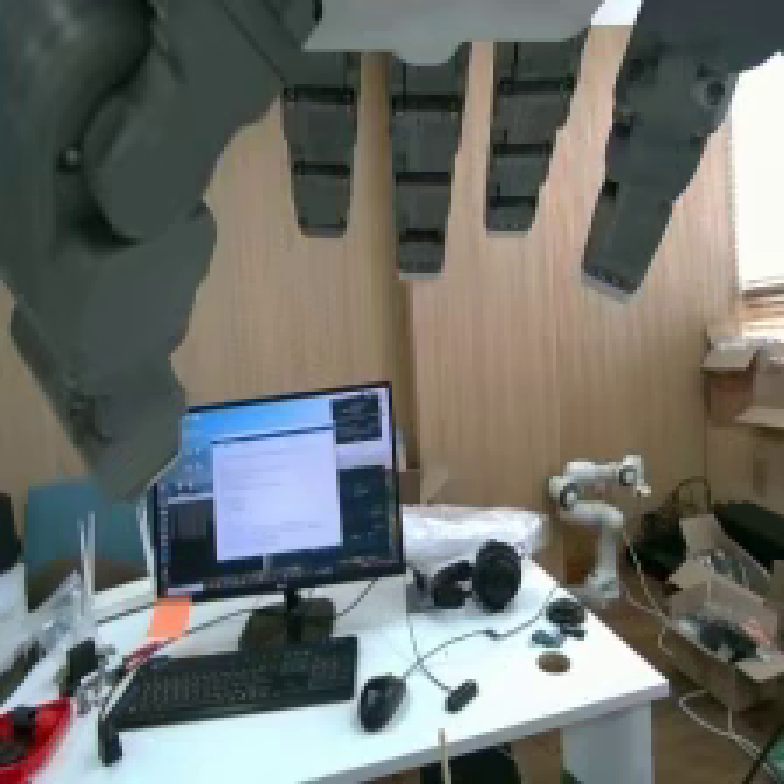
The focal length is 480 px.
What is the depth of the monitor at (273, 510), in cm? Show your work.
Physical span ≈ 54.2 cm
Endpoints: (152, 520), (396, 501)
Apparent span = √((396 − 152)² + (520 − 501)²) = 245 px
Distance from the camera = focal length × physical span ÷ apparent span = 480 × 54.2 ÷ 245 = 106.2 cm
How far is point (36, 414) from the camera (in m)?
2.539
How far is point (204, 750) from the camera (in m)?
0.765
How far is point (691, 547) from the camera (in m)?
2.408
